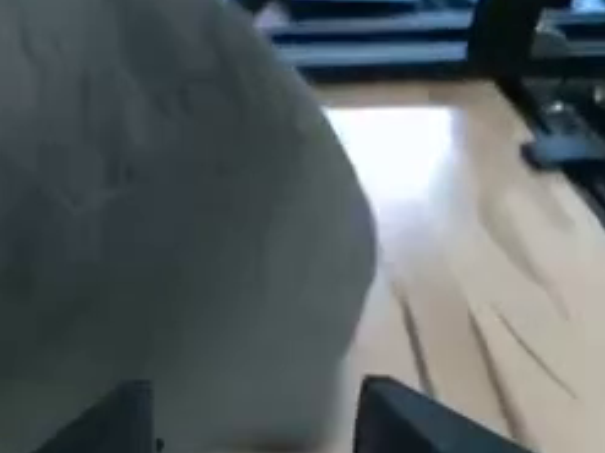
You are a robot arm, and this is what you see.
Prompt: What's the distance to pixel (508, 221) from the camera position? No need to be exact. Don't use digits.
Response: forty-seven centimetres

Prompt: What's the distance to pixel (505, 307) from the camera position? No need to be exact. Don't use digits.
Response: forty-one centimetres

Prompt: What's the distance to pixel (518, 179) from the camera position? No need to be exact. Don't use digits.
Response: fifty-one centimetres

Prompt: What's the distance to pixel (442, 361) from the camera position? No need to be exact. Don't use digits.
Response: thirty-seven centimetres

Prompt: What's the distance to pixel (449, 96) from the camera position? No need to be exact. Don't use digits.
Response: fifty-nine centimetres

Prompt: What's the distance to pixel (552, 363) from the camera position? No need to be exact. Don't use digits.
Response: thirty-eight centimetres

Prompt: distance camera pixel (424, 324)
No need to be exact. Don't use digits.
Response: thirty-nine centimetres

